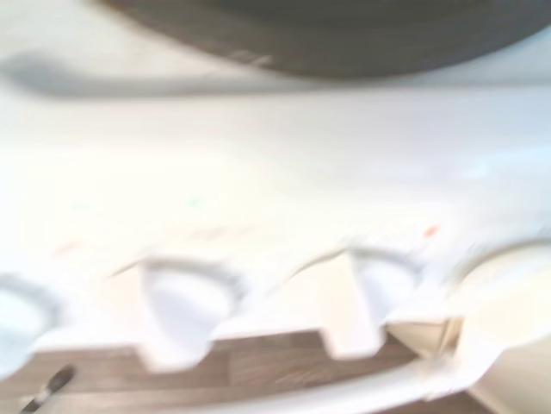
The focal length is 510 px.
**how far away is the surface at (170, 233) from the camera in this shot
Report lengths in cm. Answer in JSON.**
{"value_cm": 16.5}

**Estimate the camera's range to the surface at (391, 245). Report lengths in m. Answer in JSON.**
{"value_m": 0.182}

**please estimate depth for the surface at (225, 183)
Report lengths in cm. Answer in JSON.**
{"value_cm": 15.0}

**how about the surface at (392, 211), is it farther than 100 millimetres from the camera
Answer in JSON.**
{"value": true}

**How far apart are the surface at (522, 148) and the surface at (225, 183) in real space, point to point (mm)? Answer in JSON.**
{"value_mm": 89}

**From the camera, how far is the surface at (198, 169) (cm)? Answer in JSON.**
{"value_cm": 14.7}

